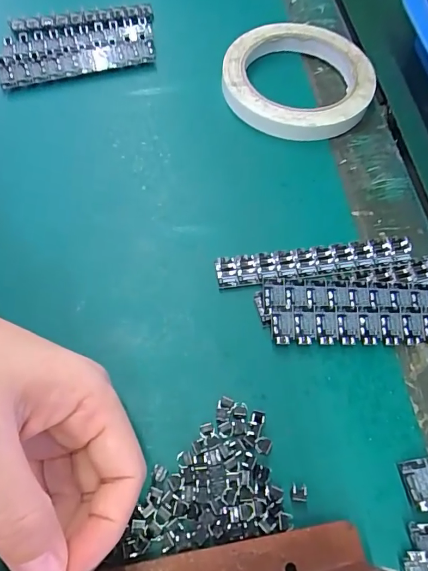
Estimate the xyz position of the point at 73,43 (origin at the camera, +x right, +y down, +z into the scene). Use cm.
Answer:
(-10.0, -17.3, 29.9)

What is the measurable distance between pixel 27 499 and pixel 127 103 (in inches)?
9.92

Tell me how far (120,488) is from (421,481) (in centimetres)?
12.8

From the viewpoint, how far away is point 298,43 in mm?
315

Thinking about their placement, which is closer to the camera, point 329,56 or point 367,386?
point 367,386

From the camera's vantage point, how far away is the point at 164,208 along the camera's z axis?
0.249 m

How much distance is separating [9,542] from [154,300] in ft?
0.419

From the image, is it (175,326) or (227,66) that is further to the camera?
(227,66)

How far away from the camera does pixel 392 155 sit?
28.3cm

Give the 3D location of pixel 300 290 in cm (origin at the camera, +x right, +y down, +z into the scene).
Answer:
(4.5, 0.3, 21.9)

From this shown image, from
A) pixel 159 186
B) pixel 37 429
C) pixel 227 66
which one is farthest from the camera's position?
pixel 227 66

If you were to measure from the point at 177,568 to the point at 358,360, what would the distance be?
12.4cm

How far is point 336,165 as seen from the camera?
27.5 cm

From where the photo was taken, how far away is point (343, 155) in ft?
0.917

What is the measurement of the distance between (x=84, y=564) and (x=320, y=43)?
0.342 metres

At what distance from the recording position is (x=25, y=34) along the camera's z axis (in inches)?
11.93

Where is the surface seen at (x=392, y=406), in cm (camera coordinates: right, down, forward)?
(8.6, 5.8, 20.5)

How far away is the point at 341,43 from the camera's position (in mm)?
310

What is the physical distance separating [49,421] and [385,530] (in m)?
0.145

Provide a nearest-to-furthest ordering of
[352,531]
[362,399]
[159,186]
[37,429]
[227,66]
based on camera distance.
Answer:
[37,429] → [352,531] → [362,399] → [159,186] → [227,66]

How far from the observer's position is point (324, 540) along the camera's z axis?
0.169 meters

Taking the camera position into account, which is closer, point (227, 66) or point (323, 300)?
point (323, 300)

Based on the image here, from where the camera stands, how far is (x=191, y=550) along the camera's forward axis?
0.549 feet
